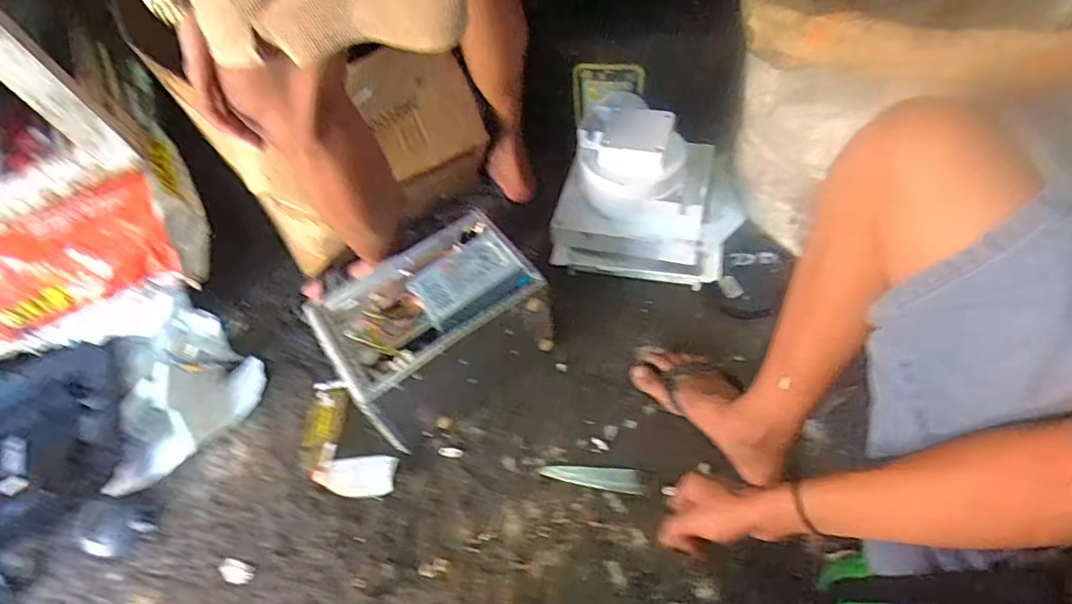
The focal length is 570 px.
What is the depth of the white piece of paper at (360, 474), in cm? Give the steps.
Endpoints: (311, 478), (395, 474)
Physical size ≈ 12.2 cm
Size in the image = √((395 - 311)² + (478 - 474)²) = 84 px
Depth = focal length · physical size / size in the image = 570 · 12.2 / 84 = 82.8 cm
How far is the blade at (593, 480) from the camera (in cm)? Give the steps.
Endpoints: (539, 469), (647, 484)
Physical size ≈ 15.4 cm
Size in the image = √((647 - 539)² + (484 - 469)²) = 109 px
Depth = focal length · physical size / size in the image = 570 · 15.4 / 109 = 80.5 cm
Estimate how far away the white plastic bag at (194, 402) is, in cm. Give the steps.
Endpoints: (100, 491), (266, 370)
Physical size ≈ 32.5 cm
Size in the image = √((266 - 100)² + (491 - 370)²) = 205 px
Depth = focal length · physical size / size in the image = 570 · 32.5 / 205 = 90.4 cm
